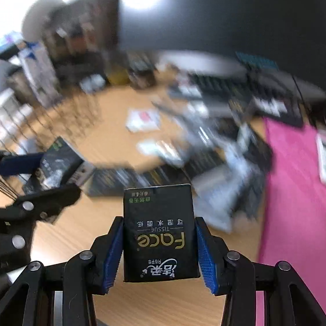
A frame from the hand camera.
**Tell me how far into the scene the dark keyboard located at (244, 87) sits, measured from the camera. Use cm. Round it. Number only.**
36

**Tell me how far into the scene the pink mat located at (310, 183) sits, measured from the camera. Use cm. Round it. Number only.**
22

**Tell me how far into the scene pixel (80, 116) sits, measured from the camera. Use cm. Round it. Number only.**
39

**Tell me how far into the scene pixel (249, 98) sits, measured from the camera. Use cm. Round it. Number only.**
30

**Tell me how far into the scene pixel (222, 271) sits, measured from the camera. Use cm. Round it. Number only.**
6

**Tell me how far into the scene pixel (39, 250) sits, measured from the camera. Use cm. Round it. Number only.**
19

